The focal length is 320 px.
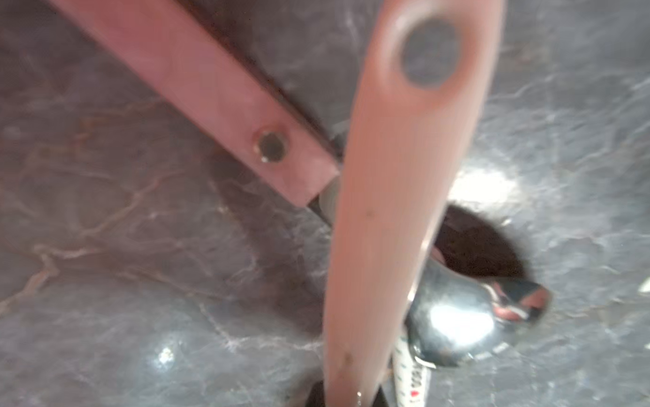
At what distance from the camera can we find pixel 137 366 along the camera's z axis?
4.19 inches

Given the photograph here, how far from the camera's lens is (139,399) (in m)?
0.12

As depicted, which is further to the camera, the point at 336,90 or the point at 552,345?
the point at 552,345

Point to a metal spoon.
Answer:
(460, 323)

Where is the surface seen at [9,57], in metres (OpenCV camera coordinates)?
(-0.054, -0.023, 0.059)

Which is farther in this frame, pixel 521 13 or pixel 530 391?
pixel 530 391

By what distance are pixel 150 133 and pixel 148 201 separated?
0.02 meters

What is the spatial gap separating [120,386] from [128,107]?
0.312 ft

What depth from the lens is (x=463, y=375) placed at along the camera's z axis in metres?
0.12

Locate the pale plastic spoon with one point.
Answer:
(410, 209)

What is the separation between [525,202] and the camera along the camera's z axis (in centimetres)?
8.1

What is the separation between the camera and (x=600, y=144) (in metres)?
0.07

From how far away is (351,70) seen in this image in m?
0.06

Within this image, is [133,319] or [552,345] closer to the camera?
[133,319]

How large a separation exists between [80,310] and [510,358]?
0.483ft

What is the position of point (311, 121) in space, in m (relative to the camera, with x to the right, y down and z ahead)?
(-0.003, -0.016, 0.067)

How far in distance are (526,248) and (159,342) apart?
0.12 meters

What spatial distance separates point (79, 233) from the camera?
0.259 feet

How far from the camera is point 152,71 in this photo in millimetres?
51
